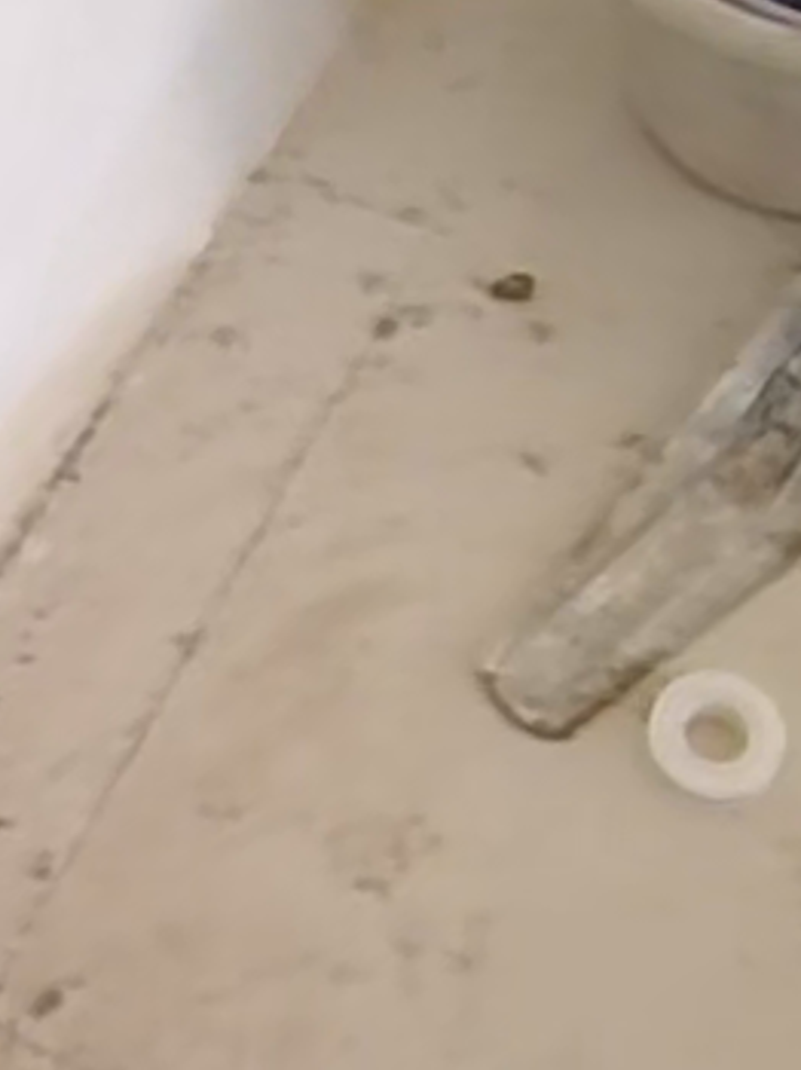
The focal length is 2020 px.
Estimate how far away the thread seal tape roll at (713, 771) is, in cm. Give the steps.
Edges: (645, 735), (787, 735)
Physical size ≈ 5.5 cm
Size in pixels = 787 - 645 = 142 px
Distance = focal length × physical size / size in pixels = 2020 × 5.5 / 142 = 78.2 cm
